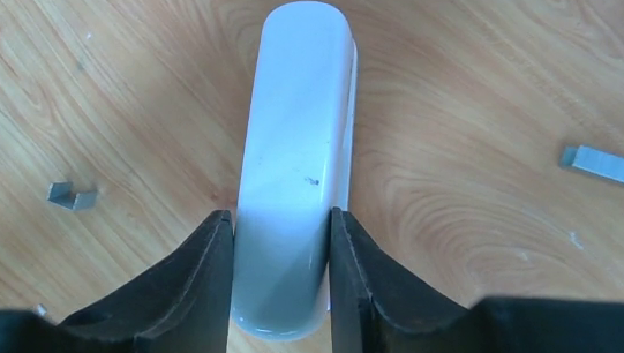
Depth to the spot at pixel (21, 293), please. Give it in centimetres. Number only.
20.7
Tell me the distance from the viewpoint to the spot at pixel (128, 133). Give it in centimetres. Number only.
20.1
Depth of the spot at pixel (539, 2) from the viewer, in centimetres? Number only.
18.2
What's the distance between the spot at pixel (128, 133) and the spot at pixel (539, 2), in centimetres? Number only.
16.5
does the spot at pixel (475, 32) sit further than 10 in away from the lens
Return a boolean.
false
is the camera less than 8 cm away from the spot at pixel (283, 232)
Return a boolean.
false
